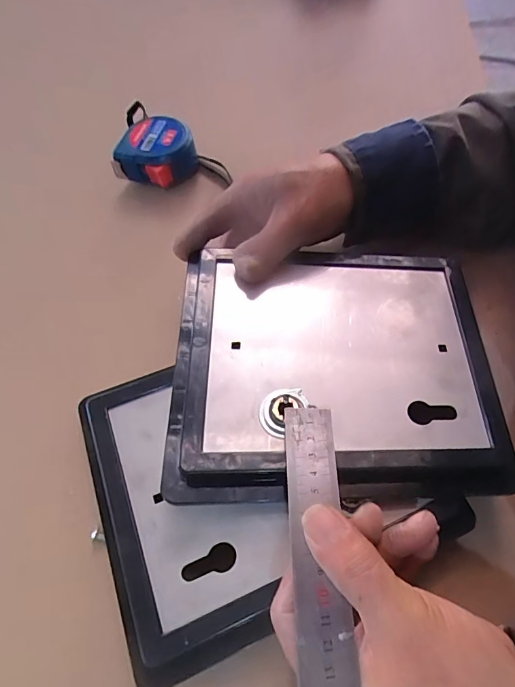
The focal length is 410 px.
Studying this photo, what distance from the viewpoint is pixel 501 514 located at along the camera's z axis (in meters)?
0.26

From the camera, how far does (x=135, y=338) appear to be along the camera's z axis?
23.63 inches

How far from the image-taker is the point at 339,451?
228 millimetres

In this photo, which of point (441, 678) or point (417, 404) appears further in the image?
point (417, 404)

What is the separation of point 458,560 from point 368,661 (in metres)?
0.12

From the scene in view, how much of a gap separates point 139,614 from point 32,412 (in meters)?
0.47

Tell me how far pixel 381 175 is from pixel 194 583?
0.986 feet

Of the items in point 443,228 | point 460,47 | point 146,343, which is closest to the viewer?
point 443,228

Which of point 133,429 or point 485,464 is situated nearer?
point 485,464

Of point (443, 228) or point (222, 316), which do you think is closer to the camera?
point (222, 316)

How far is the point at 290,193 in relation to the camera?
0.30m

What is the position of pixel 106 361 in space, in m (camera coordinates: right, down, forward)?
(-0.204, 0.032, 0.615)

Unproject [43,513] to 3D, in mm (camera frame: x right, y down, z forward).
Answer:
(-317, 265, 655)

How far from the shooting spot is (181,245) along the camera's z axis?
33.0 centimetres

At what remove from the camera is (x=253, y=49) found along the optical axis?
31.05 inches

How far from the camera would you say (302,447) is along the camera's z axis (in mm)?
226

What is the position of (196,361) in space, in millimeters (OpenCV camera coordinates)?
(-36, 14, 268)

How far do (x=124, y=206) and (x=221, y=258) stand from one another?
0.16 metres

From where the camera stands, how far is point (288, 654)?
0.18 metres

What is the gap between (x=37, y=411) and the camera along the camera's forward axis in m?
0.63

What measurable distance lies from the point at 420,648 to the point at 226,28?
2.747ft

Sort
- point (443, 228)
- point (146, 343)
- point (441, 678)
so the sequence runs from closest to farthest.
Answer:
1. point (441, 678)
2. point (443, 228)
3. point (146, 343)

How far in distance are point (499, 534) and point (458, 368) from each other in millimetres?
119
